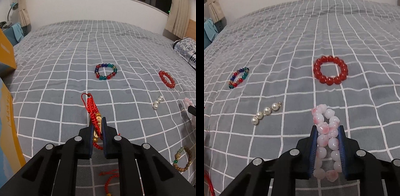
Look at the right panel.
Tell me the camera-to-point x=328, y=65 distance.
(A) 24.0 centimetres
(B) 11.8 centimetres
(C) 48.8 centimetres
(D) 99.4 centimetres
A

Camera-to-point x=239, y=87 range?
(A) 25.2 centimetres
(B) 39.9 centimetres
A

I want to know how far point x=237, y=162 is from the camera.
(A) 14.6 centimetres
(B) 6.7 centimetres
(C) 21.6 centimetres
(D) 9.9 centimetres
A

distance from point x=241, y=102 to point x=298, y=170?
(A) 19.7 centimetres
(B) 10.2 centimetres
A

